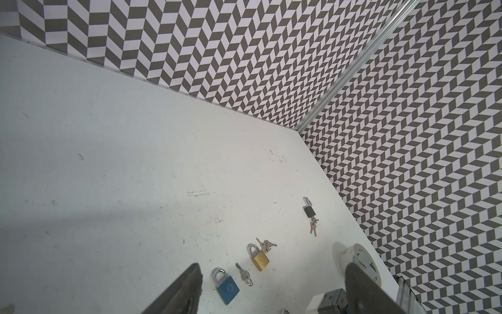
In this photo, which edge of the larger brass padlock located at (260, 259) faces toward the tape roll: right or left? right
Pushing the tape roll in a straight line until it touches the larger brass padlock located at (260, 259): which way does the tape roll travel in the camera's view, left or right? left
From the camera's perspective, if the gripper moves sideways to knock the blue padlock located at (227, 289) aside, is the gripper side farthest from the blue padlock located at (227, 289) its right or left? right
